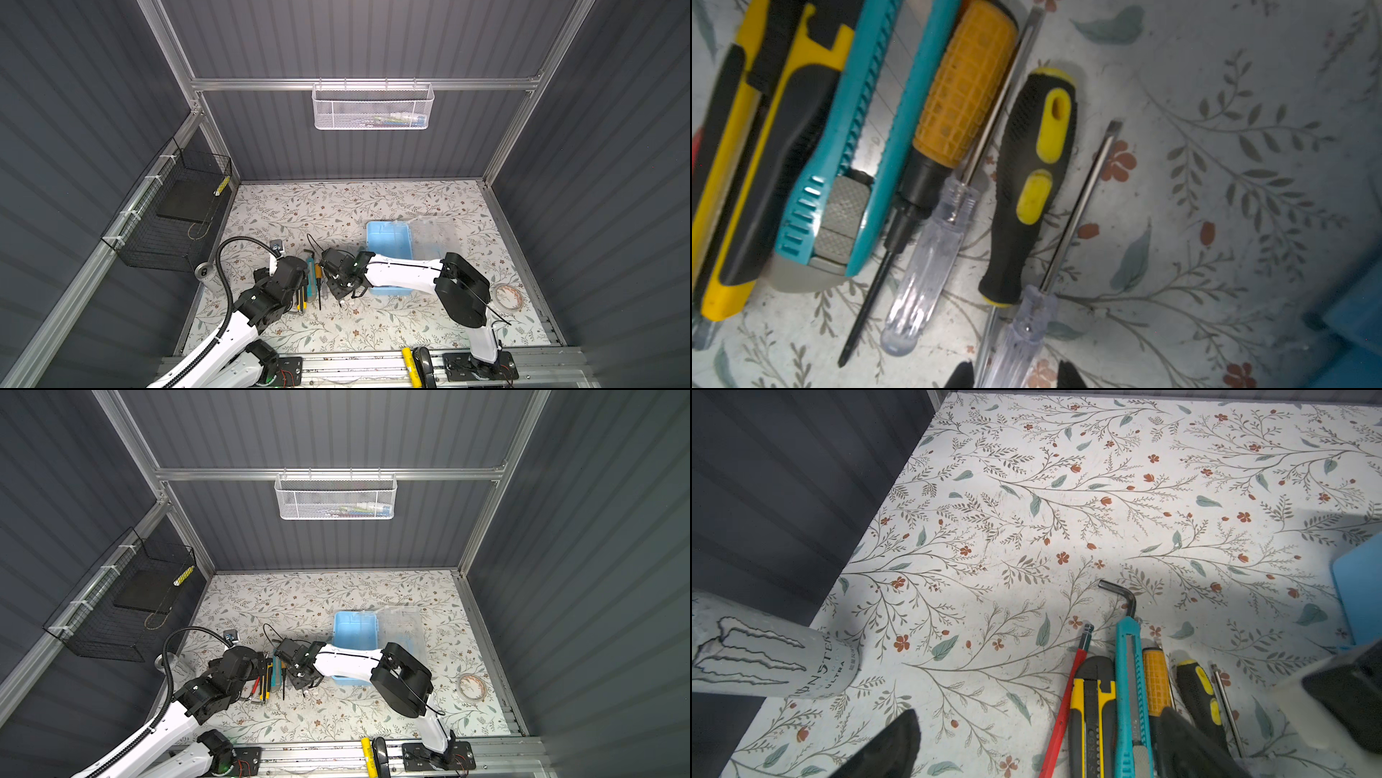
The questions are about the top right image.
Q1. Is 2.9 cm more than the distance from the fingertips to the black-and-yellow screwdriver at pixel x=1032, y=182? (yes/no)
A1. No.

